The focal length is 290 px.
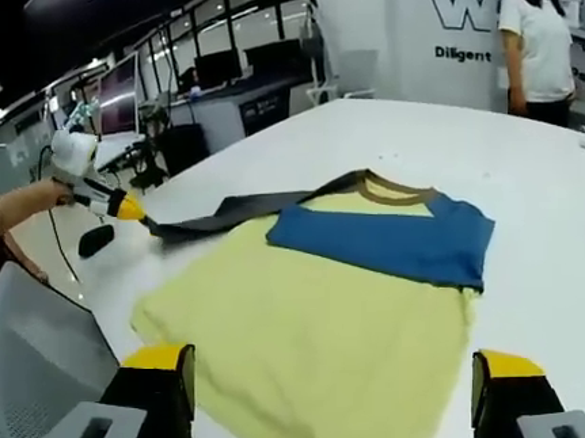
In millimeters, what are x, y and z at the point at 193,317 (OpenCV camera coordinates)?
(-117, 114, 306)

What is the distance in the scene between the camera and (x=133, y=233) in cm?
51.3

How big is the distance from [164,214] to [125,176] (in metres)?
3.410

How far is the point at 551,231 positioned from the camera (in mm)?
291

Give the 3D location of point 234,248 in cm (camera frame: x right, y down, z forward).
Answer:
(-8.4, 4.2, 40.4)

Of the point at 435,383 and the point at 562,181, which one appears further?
the point at 562,181

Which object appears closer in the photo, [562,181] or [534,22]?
[562,181]

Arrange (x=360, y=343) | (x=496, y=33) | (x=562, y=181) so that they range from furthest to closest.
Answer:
(x=496, y=33) → (x=562, y=181) → (x=360, y=343)

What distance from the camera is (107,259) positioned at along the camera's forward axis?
454 millimetres

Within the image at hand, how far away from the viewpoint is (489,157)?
0.508 metres

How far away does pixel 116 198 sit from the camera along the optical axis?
1.281 ft

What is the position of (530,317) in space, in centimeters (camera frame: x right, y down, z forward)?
(24.0, 10.4, 20.6)

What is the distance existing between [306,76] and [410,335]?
2.783 m

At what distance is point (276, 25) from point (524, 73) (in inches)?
131.91

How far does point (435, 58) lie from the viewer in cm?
207.9

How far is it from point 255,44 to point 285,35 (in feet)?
1.767

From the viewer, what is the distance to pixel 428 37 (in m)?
2.000

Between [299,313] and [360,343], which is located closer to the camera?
[360,343]

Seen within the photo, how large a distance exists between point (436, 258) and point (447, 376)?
0.483ft

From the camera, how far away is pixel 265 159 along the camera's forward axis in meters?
0.691

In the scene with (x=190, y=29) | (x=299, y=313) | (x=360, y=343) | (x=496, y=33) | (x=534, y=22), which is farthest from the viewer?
(x=190, y=29)

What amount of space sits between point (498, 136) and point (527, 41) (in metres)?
0.801

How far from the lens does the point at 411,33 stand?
6.787 feet
